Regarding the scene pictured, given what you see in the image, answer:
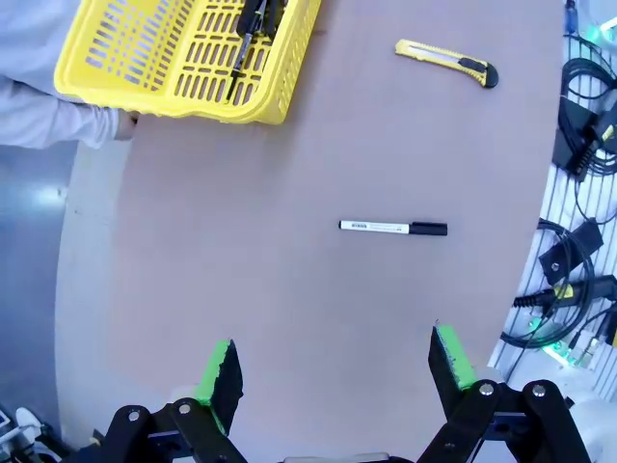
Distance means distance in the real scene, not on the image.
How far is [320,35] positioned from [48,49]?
1.359 ft

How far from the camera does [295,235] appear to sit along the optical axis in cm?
44.9

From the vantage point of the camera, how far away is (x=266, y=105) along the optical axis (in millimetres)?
260

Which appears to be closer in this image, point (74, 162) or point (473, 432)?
point (473, 432)

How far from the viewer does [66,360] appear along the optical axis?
5.329 ft

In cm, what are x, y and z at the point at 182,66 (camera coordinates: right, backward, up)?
(-18.0, -44.8, 24.6)

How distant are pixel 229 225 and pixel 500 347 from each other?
0.51m

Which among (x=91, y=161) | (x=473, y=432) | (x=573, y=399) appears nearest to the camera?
(x=473, y=432)

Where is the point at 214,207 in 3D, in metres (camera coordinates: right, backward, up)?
(-0.124, -0.462, 0.037)

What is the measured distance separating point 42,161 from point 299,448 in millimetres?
1968

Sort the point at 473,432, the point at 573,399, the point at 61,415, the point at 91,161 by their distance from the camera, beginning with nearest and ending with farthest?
the point at 473,432
the point at 573,399
the point at 91,161
the point at 61,415

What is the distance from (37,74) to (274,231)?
0.46 meters

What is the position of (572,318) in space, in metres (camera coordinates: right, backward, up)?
(0.494, -0.501, -0.155)

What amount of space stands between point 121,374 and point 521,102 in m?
0.76

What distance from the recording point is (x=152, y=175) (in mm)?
473

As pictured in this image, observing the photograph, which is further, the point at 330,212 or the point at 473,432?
the point at 330,212

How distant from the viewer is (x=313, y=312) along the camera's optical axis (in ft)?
1.49

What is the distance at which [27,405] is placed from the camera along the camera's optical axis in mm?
1735

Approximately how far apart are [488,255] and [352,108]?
259 millimetres

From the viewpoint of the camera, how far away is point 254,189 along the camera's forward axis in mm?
452

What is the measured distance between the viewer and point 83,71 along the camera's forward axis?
30.5 cm

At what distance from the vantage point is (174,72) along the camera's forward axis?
44.8 centimetres

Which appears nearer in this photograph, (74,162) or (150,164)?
(150,164)
